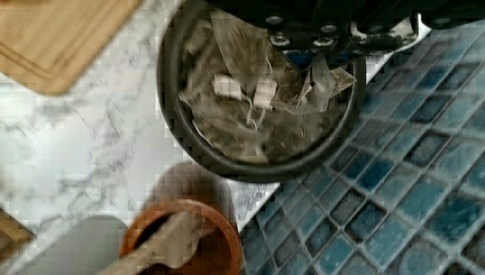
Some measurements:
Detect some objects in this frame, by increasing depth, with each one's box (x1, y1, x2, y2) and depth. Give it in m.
- tea bag: [210, 10, 271, 97], 0.244 m
- black round pot: [158, 0, 366, 183], 0.253 m
- terracotta pot: [120, 163, 242, 275], 0.298 m
- wooden spoon: [98, 211, 205, 275], 0.299 m
- wooden cutting board: [0, 0, 141, 95], 0.356 m
- wooden cutting board: [0, 210, 33, 262], 0.376 m

